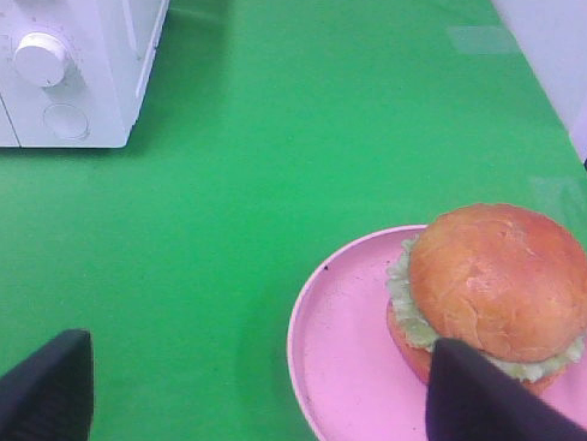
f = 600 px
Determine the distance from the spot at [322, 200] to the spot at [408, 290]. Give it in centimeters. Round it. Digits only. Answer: 15
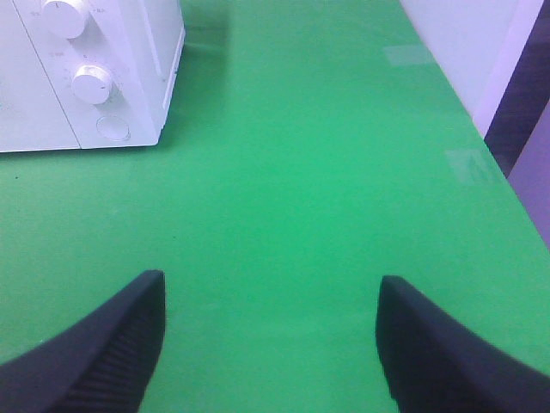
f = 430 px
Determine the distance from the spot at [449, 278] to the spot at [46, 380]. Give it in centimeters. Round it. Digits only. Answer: 39
